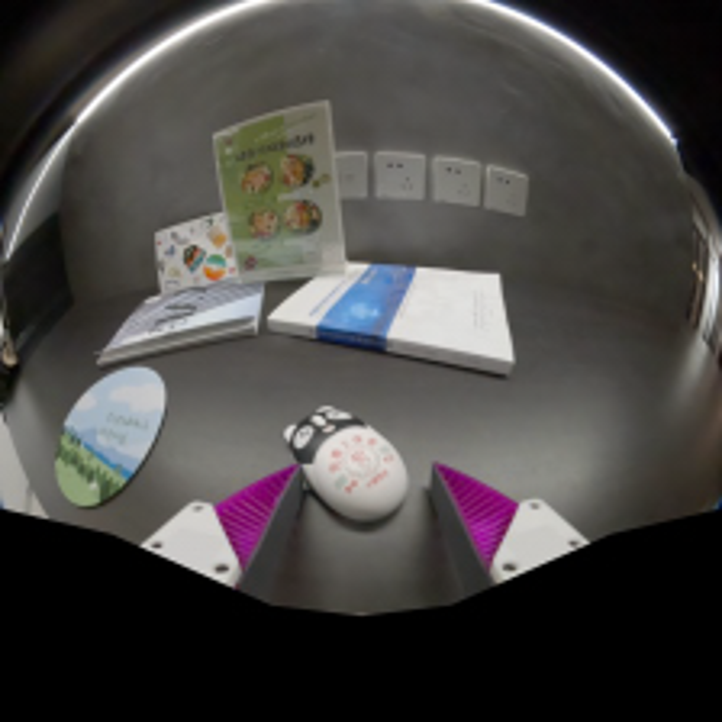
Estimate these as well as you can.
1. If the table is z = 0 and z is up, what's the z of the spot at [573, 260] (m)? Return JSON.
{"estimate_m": 0.078}
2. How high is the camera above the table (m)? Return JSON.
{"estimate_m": 0.188}
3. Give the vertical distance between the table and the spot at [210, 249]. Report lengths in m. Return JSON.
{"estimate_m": 0.082}
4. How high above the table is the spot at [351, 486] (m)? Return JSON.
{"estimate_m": 0.029}
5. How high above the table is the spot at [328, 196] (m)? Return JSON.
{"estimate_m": 0.162}
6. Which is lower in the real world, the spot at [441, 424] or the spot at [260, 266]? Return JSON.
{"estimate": "spot at [441, 424]"}
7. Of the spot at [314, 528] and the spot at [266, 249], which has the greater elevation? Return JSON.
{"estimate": "spot at [266, 249]"}
